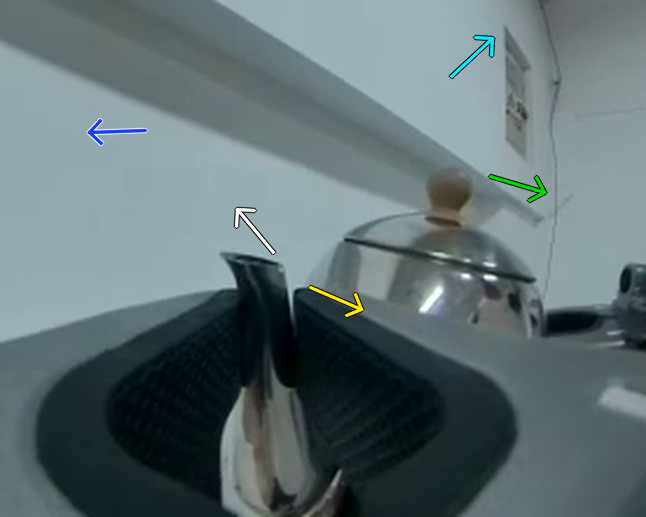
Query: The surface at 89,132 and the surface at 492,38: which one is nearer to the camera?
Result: The surface at 89,132
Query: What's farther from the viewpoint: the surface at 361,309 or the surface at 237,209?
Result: The surface at 237,209
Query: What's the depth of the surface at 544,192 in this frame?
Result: About 167.0 cm
